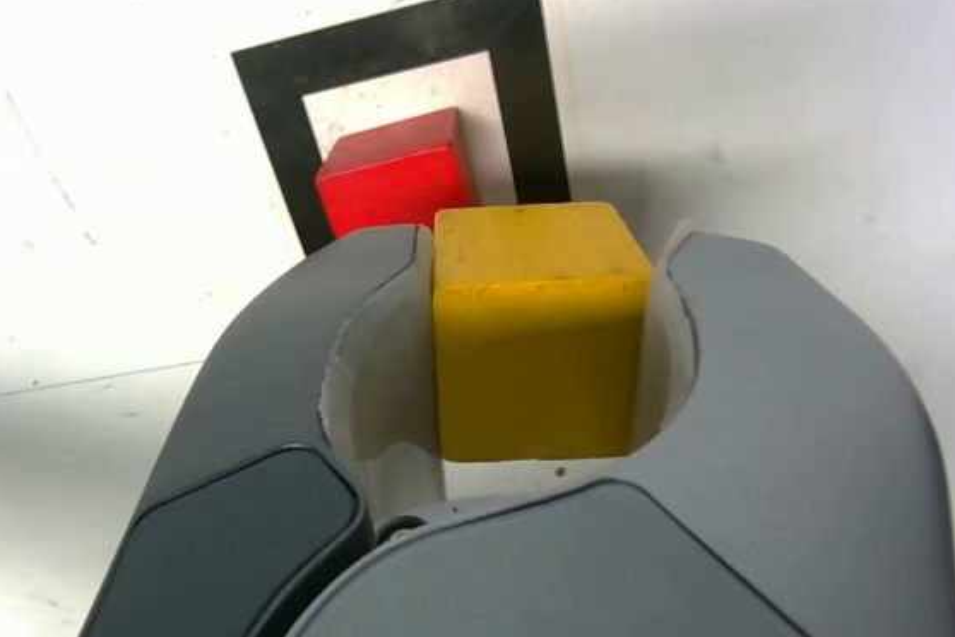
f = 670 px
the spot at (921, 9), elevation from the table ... 0 mm.
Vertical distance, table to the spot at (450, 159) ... 40 mm.
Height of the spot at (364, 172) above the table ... 40 mm.
